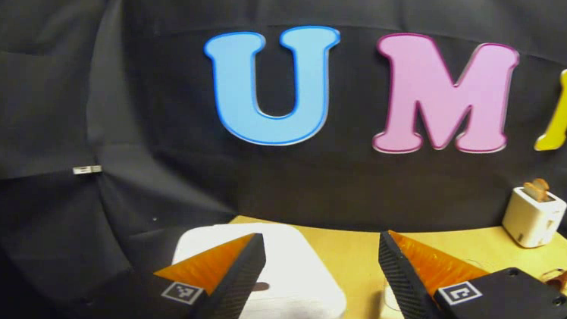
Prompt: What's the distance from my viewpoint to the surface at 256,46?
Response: Roughly 525 mm from the viewpoint.

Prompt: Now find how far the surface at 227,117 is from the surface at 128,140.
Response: Close to 414 mm.

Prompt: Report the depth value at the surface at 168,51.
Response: The camera is 602 mm from the surface at 168,51.

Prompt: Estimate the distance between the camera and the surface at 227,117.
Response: About 625 mm.

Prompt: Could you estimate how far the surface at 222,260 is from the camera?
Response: 118 mm from the camera.

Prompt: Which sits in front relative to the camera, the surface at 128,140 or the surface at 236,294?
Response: The surface at 236,294 is closest.

